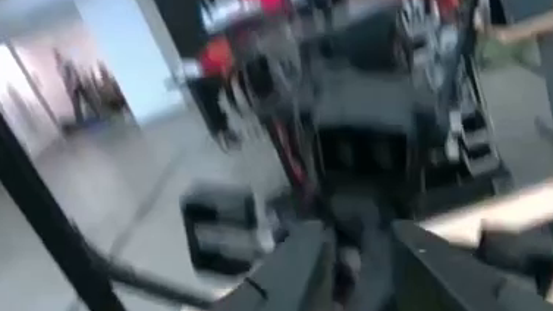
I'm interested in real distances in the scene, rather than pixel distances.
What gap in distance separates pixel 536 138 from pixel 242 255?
2843 mm

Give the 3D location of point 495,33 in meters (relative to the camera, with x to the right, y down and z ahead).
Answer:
(0.984, -0.551, 2.065)

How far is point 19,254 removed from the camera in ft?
13.704

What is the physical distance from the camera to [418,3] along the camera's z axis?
209.6 centimetres

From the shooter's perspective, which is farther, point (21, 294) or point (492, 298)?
point (21, 294)

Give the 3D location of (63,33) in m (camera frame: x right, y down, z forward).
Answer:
(-2.286, -1.323, 5.286)

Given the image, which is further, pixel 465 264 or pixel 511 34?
pixel 511 34

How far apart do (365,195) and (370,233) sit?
0.022 metres

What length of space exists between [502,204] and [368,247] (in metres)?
0.678

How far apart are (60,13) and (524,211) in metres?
5.479

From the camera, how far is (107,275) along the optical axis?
2.224 feet

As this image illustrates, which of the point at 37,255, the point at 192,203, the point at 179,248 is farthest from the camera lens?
the point at 37,255

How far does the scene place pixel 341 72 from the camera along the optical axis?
0.265 meters

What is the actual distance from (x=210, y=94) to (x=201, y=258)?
3.887 m

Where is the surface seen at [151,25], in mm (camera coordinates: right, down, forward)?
(-1353, -1420, 5304)

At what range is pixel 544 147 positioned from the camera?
2.527m

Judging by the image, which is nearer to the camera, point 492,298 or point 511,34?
point 492,298

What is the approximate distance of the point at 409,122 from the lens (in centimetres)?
21.3

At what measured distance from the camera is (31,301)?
324.3cm

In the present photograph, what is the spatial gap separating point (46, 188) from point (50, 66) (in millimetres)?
5239

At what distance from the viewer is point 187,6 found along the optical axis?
13.865 ft

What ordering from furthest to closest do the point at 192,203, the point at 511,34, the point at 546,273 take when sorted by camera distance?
1. the point at 511,34
2. the point at 192,203
3. the point at 546,273

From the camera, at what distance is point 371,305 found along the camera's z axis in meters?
0.196
